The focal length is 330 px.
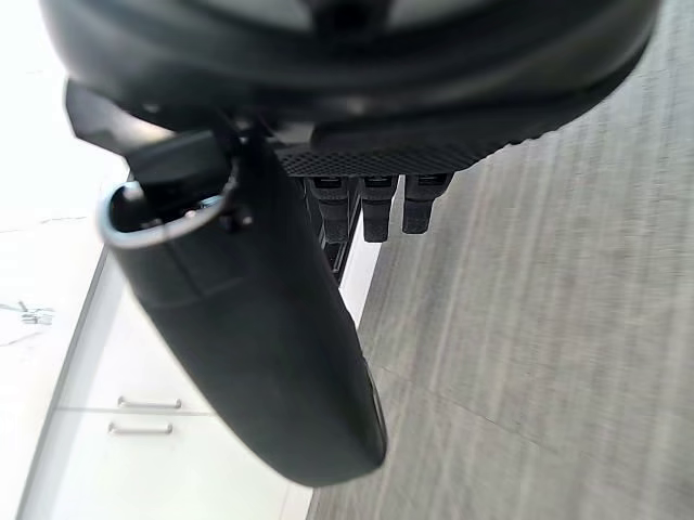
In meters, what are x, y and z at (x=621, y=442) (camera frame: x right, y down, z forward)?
(0.440, 0.295, 0.533)

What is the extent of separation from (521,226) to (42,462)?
1153 mm

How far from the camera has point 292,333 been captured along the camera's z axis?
0.188ft

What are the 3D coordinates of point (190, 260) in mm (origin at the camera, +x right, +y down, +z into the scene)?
(-24, -1, 48)

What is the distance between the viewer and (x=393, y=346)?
1012mm

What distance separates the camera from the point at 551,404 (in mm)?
632

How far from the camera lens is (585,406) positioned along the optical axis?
588 millimetres

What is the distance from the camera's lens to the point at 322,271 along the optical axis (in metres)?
0.063

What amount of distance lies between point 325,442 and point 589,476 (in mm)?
713

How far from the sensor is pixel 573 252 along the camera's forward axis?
2.250 ft

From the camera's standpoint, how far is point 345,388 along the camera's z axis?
67mm

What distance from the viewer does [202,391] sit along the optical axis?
0.199ft

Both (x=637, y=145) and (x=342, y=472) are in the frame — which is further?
(x=637, y=145)

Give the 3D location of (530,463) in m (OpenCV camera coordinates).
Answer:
(0.339, 0.384, 0.628)

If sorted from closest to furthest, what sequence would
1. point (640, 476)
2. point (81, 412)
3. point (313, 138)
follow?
1. point (313, 138)
2. point (640, 476)
3. point (81, 412)

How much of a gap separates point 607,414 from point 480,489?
0.990 ft

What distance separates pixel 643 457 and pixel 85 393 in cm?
103.4

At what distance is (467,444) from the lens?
0.736m

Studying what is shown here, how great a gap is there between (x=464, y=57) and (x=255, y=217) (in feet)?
0.119

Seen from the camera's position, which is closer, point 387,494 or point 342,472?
point 342,472

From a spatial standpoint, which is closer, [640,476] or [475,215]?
[640,476]

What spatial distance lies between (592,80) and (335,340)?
60 mm

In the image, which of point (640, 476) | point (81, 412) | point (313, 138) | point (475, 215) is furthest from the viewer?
point (475, 215)
